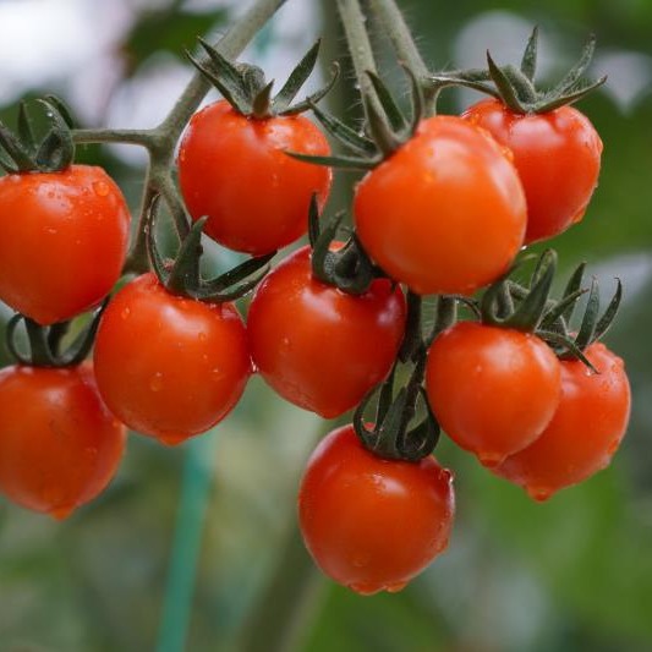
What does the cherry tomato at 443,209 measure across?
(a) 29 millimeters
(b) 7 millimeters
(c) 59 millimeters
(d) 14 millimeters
a
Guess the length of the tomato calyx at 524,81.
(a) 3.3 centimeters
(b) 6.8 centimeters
a
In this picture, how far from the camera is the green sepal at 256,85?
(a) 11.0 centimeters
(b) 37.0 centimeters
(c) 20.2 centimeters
b
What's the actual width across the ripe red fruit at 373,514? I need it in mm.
28 millimeters
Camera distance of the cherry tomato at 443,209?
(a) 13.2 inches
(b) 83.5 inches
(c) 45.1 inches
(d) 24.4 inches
a
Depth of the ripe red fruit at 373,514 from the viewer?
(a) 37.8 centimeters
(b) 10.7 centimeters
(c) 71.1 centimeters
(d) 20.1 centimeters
a
